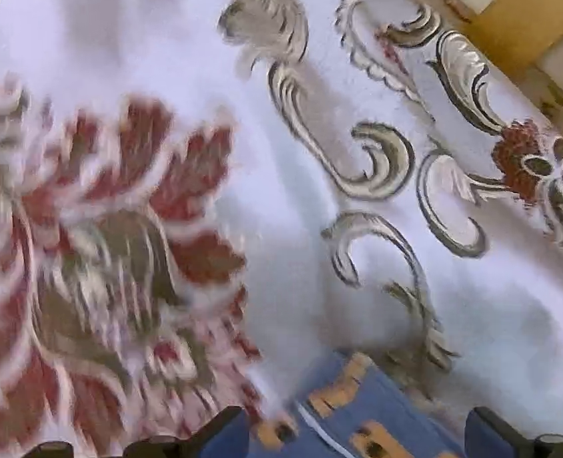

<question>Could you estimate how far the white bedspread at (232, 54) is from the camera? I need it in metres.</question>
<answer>0.209 m.</answer>
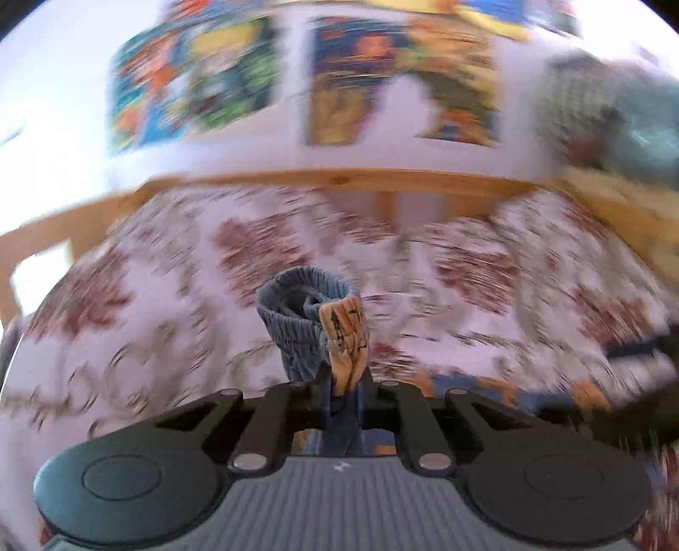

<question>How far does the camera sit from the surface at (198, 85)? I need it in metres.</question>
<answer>0.614 m.</answer>
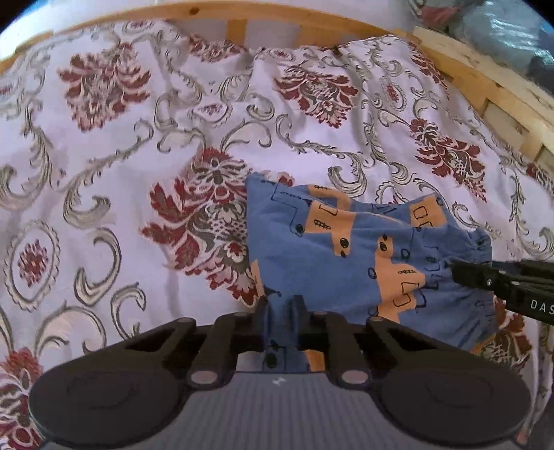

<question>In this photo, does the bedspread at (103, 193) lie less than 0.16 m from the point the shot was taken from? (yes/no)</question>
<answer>No.</answer>
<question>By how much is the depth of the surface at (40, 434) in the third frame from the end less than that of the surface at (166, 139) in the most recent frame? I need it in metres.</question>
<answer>0.128 m.</answer>
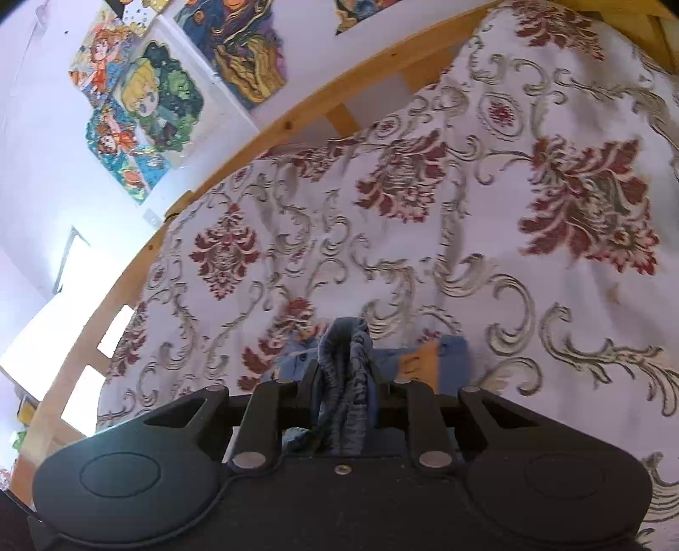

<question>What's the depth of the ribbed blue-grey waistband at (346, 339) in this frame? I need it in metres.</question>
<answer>0.134 m.</answer>
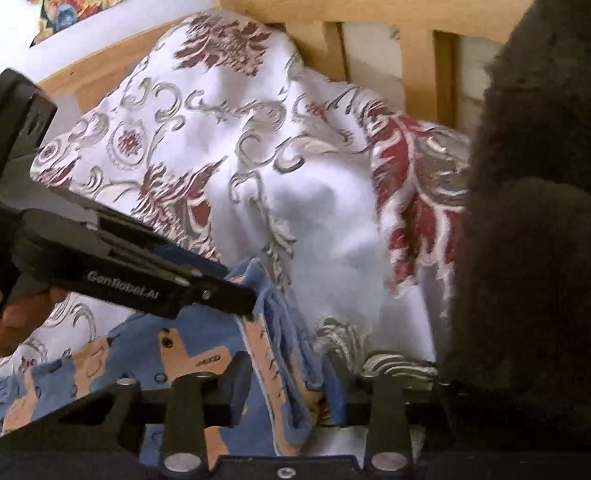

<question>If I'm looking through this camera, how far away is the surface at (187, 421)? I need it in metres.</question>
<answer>0.065 m.</answer>
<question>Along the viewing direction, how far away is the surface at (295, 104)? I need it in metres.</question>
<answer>0.325 m.</answer>
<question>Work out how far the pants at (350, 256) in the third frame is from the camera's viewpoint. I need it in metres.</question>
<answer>0.189 m.</answer>
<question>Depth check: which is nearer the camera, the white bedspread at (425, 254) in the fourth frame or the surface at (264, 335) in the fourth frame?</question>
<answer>The white bedspread at (425, 254) in the fourth frame.</answer>
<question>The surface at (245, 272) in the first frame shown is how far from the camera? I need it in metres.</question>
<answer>0.187 m.</answer>
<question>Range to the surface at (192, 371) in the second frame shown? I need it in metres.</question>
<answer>0.280 m.</answer>
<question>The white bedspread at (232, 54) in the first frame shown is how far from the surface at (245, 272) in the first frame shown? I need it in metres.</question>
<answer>0.096 m.</answer>
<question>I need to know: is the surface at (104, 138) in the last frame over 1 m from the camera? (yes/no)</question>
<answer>No.</answer>
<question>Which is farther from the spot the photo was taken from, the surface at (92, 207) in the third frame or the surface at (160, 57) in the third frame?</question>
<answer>The surface at (160, 57) in the third frame.</answer>
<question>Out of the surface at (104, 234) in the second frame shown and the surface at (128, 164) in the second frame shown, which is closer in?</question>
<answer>The surface at (104, 234) in the second frame shown.</answer>
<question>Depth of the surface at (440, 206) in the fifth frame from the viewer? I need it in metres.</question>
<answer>0.131 m.</answer>
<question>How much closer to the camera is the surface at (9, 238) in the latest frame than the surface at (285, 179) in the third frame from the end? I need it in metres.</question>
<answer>0.152 m.</answer>
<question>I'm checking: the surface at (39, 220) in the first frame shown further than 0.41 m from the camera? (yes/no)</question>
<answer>No.</answer>
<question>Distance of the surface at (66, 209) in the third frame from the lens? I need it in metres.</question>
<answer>0.188 m.</answer>
